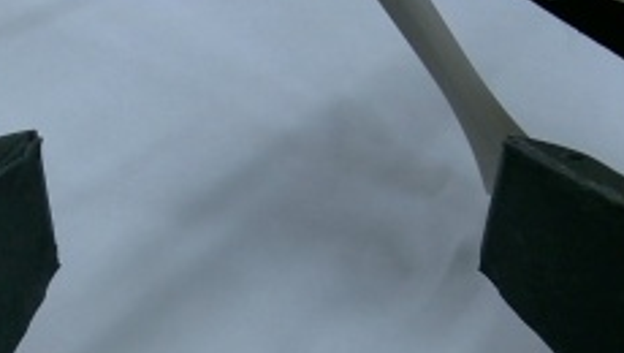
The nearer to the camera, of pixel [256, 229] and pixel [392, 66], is pixel [256, 229].
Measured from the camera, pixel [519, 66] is 45.4 cm away.
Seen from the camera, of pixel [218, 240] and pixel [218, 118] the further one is pixel [218, 118].
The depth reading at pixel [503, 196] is 10.4 cm.
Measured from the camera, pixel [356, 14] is 42.4 cm away.
